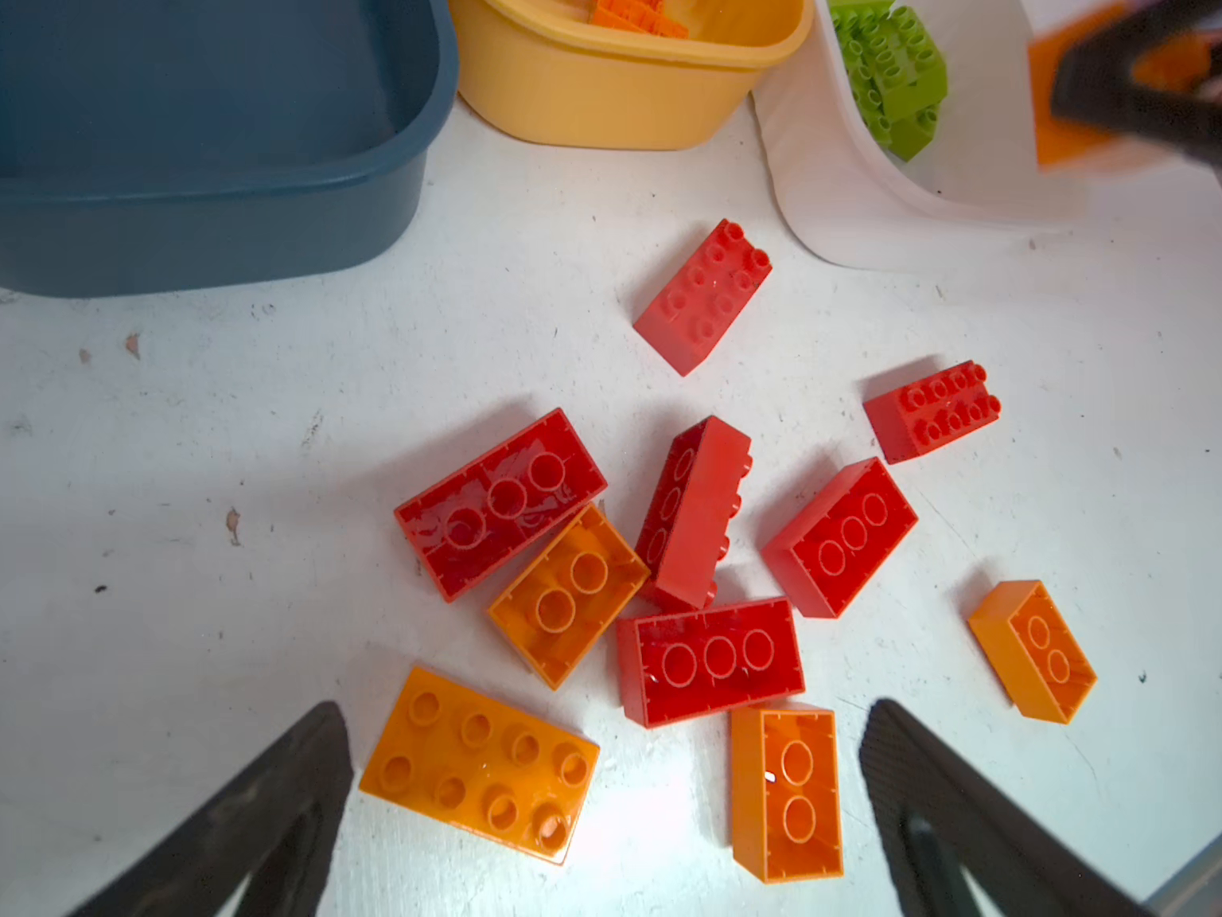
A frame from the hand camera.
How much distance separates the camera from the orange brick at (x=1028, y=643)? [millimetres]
Its depth is about 239 millimetres.

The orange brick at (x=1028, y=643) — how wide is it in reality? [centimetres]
Approximately 3.9 centimetres.

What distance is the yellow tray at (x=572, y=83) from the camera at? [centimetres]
20.4 centimetres, roughly.

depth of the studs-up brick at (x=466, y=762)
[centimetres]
I'd estimate 15.6 centimetres.

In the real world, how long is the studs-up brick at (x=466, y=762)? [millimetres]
It measures roughly 63 millimetres.

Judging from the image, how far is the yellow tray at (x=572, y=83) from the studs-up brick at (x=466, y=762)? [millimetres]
My estimate is 222 millimetres.

